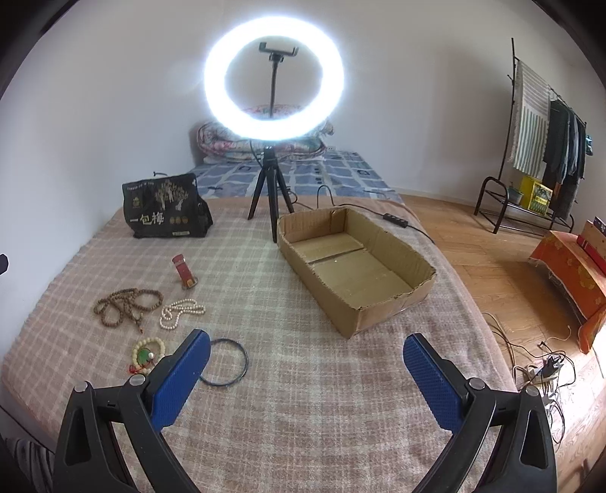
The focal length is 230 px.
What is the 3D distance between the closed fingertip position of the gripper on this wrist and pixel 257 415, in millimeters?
162

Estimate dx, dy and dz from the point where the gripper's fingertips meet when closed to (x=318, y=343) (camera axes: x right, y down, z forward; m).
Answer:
(0.017, 0.069, 0.167)

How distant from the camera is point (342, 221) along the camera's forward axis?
507 mm

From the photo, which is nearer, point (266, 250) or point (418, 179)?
point (266, 250)

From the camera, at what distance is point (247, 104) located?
1.370 m

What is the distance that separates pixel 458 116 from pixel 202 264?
6.882 feet

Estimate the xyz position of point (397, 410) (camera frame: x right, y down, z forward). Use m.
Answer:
(0.106, 0.169, 0.214)

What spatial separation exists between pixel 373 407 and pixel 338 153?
159.8 cm

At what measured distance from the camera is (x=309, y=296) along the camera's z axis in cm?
36.2

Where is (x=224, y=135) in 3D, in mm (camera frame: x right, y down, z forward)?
(-438, -704, 1089)

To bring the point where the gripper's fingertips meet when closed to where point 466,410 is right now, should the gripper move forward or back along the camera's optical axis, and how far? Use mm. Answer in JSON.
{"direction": "back", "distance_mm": 77}

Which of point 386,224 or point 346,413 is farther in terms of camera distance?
point 386,224

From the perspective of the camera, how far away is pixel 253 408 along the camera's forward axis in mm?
219

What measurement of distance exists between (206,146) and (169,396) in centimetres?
135.0

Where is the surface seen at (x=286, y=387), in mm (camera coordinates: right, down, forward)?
(-22, 143, 244)

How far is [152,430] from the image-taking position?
0.041 m

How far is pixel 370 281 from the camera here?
382mm

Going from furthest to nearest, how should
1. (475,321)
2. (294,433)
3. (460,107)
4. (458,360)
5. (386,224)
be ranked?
1. (460,107)
2. (386,224)
3. (475,321)
4. (458,360)
5. (294,433)

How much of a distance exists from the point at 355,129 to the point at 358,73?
46.5 cm

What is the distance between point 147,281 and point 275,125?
392mm

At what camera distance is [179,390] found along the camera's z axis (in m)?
0.072

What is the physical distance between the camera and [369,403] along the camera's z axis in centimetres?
22.5

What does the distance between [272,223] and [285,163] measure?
0.782 meters

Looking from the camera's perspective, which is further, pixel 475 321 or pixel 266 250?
pixel 266 250

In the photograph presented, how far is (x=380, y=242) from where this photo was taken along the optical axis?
42.6 centimetres

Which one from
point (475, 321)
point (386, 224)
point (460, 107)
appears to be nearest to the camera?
point (475, 321)

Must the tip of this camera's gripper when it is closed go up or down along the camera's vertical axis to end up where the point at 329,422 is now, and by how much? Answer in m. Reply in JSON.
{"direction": "down", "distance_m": 0.135}
